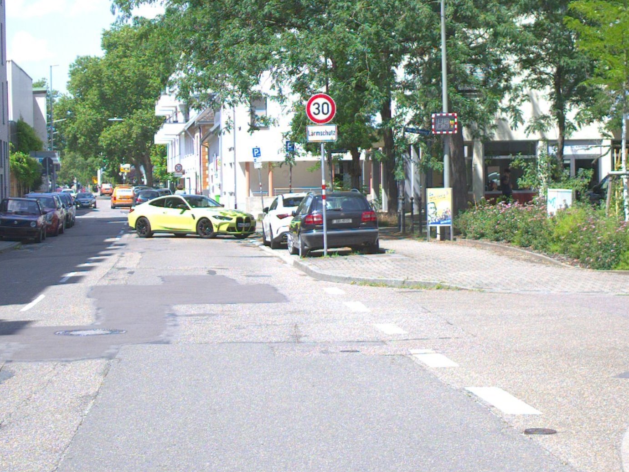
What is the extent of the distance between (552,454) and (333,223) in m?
24.1

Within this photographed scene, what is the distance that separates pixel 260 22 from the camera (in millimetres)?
43228

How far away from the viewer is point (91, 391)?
1200 cm

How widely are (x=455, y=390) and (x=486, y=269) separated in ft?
47.9

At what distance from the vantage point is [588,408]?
35.6 ft

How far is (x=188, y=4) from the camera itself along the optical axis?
4714cm

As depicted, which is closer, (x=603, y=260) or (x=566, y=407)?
(x=566, y=407)

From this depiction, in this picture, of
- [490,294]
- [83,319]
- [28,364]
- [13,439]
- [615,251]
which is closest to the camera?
[13,439]

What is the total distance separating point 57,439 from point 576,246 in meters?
20.3

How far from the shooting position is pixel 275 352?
1472 centimetres

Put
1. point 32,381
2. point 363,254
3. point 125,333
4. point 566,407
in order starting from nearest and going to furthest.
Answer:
point 566,407, point 32,381, point 125,333, point 363,254

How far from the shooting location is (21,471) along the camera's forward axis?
8.49 metres

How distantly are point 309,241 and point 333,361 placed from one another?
21.8m

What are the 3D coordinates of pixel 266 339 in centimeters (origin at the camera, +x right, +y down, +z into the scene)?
(-48, 105, 1587)

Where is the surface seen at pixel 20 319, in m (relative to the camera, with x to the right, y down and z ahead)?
(-3.57, 1.01, 18.92)

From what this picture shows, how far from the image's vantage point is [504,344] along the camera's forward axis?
15.3 m

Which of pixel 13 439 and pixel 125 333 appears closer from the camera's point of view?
pixel 13 439

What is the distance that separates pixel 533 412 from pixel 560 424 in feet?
1.81

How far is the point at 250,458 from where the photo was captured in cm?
891

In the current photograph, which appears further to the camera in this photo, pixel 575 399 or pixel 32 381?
pixel 32 381

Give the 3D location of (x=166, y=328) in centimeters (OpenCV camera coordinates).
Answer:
(-161, 100, 1704)

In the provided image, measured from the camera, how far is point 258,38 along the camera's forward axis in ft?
143

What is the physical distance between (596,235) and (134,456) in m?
20.0
